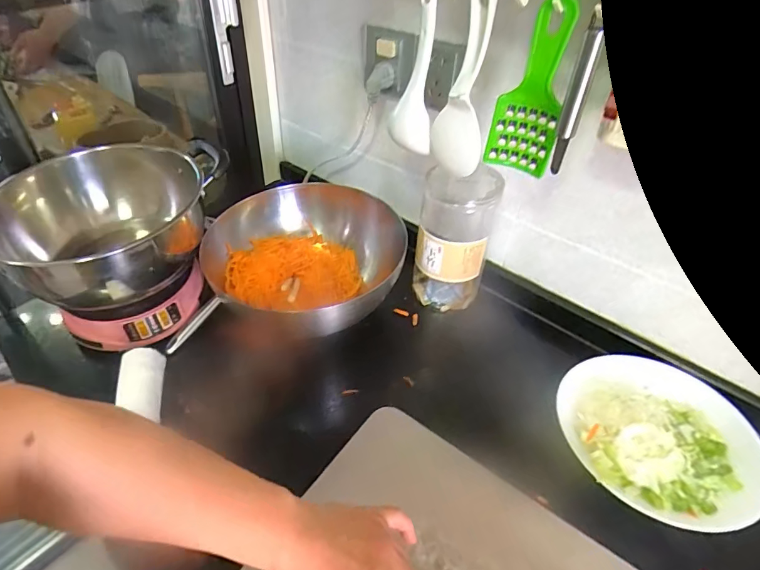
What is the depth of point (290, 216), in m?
0.58
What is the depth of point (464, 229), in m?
0.58
